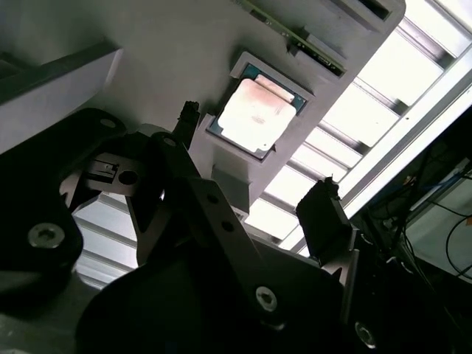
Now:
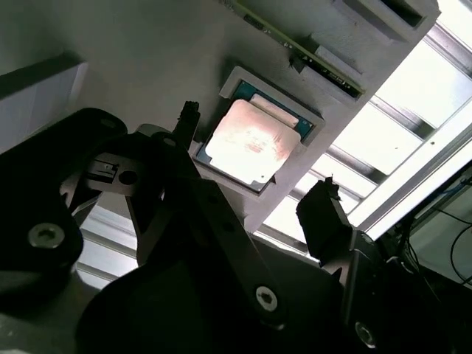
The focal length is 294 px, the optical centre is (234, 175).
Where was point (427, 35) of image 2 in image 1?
[399, 26]
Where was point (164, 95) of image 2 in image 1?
[184, 76]
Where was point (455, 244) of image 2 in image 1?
[450, 236]
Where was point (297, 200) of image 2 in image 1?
[294, 170]
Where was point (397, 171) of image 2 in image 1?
[379, 143]
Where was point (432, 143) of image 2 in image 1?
[407, 118]
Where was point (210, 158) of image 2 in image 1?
[221, 129]
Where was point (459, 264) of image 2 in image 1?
[455, 256]
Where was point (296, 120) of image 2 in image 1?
[292, 96]
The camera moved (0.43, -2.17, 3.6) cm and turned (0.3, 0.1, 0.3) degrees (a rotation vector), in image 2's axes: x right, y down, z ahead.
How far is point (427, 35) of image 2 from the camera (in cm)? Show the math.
In image 1: (399, 26)
Lens distortion: small
With the camera's turn undone = (399, 26) rotated by (-0.3, -0.1, -0.3) degrees = (397, 27)
Shift in x = 397 - 427 = -30 px
Pixels from centre = 397 - 234 = 163 px
Depth = (focal length · move right - pixels from centre · move ahead) / shift = (294 · 0.43 - 163 · 3.6) / (-30) = (126.42 - 586.8) / (-30) = -460.38 / (-30) = 15.3 cm
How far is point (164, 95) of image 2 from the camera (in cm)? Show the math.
In image 1: (184, 76)
Lens distortion: small
With the camera's turn undone = (184, 76) rotated by (-0.3, -0.1, -0.3) degrees = (183, 78)
Shift in x = 183 - 164 = 19 px
Pixels from centre = 183 - 234 = -51 px
Depth = (focal length · move right - pixels from centre · move ahead) / shift = (294 · 0.43 - (-51) · 3.6) / 19 = (126.42 - (-183.6)) / 19 = 310.02 / 19 = 16.3 cm
